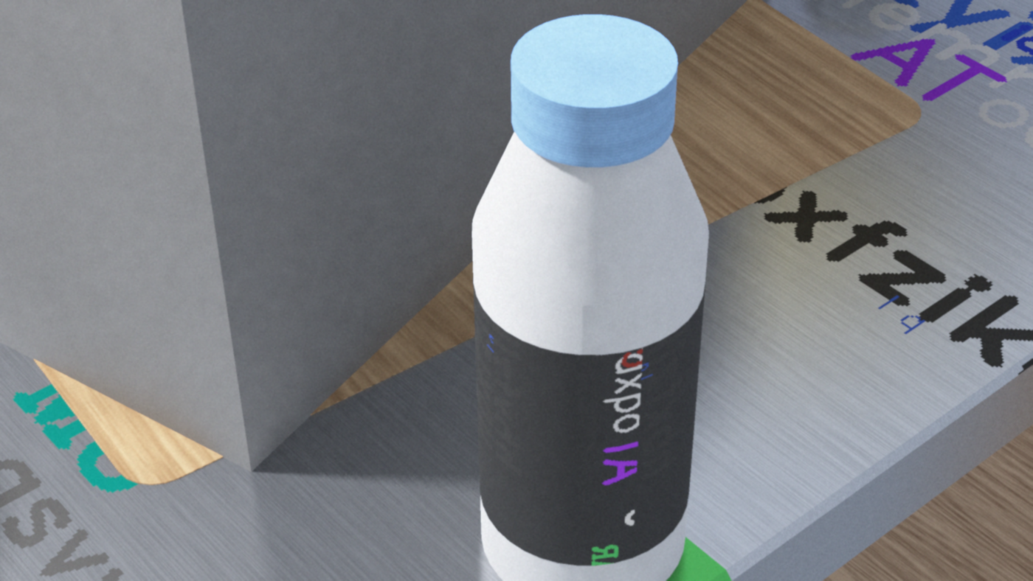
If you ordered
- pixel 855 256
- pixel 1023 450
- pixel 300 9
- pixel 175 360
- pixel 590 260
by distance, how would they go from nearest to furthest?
pixel 590 260
pixel 300 9
pixel 175 360
pixel 855 256
pixel 1023 450

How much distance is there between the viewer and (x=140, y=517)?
0.418 metres

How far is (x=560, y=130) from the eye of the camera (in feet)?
1.064

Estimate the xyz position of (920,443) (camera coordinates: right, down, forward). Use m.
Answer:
(0.096, 0.036, 0.436)

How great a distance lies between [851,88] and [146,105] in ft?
0.810

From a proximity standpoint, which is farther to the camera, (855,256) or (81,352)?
(855,256)

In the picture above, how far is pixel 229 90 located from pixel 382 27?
51mm

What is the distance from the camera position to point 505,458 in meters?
0.376

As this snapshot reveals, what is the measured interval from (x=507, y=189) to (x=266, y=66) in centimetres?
6.6

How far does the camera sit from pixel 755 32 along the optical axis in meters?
0.567

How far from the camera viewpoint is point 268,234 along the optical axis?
15.70 inches

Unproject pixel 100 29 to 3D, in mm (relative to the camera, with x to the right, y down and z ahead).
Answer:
(-82, -52, 364)

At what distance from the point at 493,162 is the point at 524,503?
123 millimetres

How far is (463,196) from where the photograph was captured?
0.468 m

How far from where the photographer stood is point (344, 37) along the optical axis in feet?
1.298

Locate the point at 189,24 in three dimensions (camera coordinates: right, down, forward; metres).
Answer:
(-0.062, -0.051, 0.350)

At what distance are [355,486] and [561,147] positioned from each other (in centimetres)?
12.9

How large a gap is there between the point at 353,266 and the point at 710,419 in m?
0.093

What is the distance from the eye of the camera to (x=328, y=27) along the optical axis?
389mm

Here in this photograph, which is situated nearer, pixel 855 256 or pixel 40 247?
pixel 40 247

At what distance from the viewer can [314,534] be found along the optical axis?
414 mm

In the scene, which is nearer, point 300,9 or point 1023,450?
point 300,9

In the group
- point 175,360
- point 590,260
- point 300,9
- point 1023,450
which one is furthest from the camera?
point 1023,450
